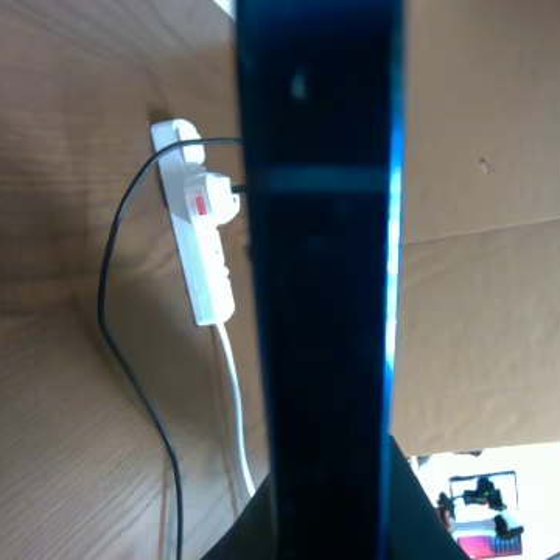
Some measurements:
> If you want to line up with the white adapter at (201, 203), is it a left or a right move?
left
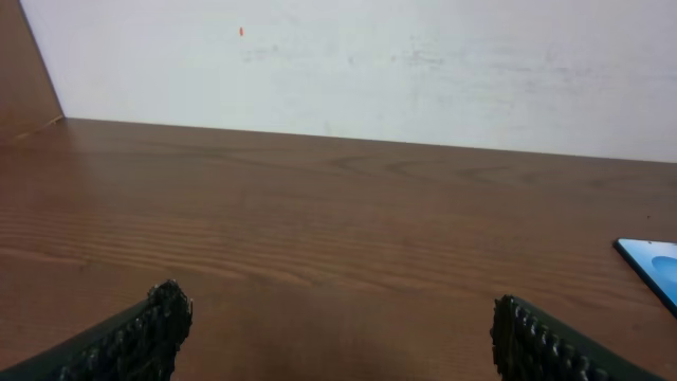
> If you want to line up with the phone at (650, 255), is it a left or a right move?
right
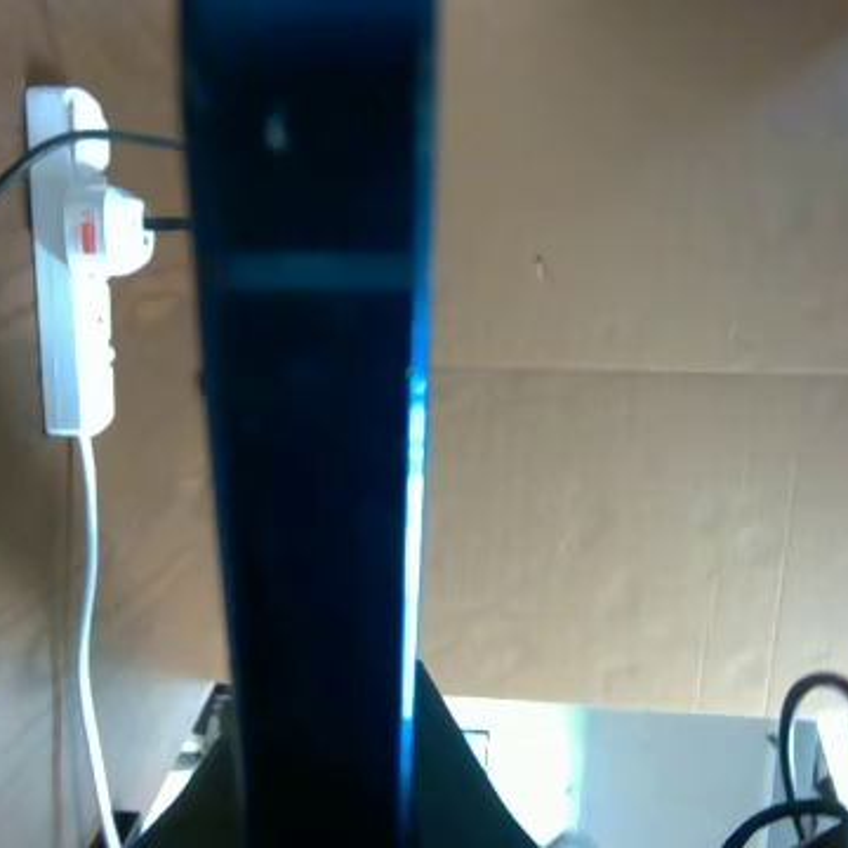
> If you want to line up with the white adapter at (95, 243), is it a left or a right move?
left
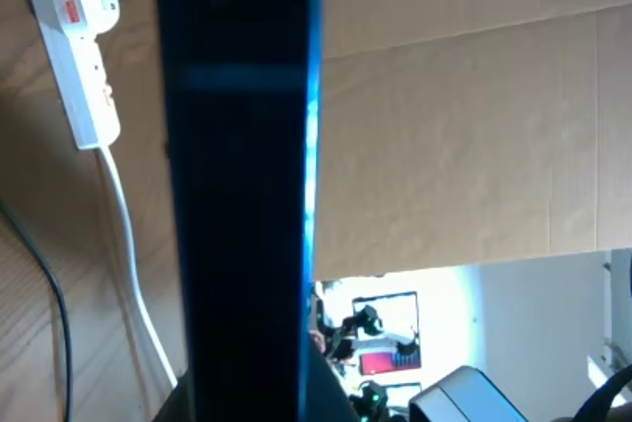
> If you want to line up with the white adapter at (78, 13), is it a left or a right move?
left
